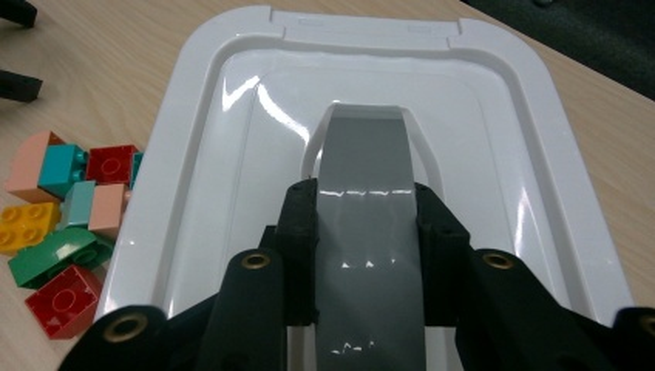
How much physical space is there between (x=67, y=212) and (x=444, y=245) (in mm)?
245

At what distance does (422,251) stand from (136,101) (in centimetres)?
30.3

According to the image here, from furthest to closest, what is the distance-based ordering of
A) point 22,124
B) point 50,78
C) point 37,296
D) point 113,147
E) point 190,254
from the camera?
point 50,78 → point 22,124 → point 113,147 → point 37,296 → point 190,254

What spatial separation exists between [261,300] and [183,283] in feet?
0.19

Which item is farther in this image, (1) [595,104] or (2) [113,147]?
(1) [595,104]

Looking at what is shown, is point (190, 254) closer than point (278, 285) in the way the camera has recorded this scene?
No

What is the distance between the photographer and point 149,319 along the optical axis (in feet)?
0.19

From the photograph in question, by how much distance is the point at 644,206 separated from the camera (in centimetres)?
27.5

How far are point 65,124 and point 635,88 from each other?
5.323ft

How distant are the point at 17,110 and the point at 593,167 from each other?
0.50 meters

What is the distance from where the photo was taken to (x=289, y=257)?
7.4 centimetres

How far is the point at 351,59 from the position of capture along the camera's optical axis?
16.8cm

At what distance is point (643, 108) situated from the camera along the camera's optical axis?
32.1 centimetres

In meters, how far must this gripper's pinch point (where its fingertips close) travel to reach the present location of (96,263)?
0.21

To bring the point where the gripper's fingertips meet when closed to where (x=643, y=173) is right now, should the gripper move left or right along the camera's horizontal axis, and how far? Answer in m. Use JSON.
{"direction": "right", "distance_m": 0.265}

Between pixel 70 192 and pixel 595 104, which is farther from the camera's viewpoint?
pixel 595 104

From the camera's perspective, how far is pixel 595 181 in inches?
11.13

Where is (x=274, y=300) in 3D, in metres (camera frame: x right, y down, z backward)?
(-0.009, 0.020, -0.057)

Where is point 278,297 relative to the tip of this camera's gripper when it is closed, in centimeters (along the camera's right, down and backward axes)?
(-1.7, 1.3, 5.4)

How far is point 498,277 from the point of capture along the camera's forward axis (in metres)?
0.07

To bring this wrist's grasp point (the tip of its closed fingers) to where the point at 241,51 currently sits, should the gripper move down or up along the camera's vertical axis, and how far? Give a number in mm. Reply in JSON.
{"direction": "up", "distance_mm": 73}

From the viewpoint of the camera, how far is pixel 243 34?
164 millimetres

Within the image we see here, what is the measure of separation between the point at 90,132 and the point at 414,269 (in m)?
0.31

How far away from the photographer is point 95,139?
0.28 m

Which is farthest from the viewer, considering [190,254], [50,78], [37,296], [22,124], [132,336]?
[50,78]

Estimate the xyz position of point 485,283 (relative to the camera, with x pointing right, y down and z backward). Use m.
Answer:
(0.030, 0.019, -0.064)

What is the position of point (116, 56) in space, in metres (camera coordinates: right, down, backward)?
(-0.201, -0.123, -0.318)
